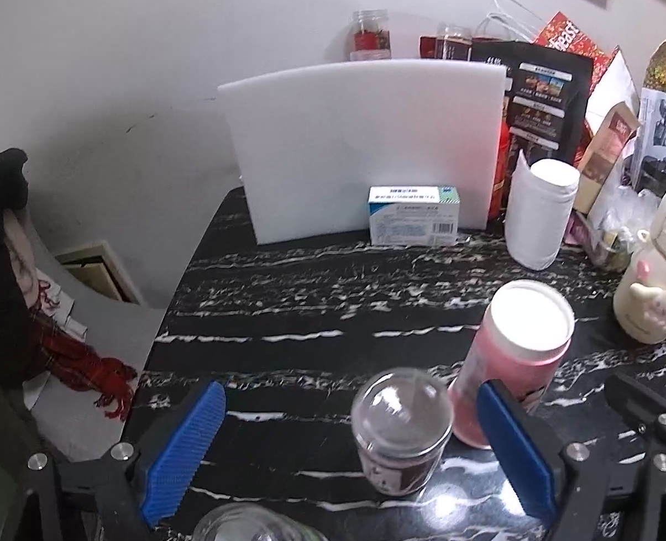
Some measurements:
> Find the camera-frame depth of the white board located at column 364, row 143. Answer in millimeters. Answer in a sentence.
Looking through the camera, the white board located at column 364, row 143 is about 427 mm away.
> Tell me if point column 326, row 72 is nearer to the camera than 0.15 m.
no
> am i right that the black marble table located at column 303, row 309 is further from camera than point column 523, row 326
yes
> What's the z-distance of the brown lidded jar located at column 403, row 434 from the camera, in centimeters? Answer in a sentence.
The distance between the lens and the brown lidded jar located at column 403, row 434 is 17.2 cm.
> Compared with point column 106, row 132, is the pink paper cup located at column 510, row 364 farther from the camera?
no
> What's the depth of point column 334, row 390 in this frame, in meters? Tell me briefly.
Point column 334, row 390 sits 0.328 m from the camera.
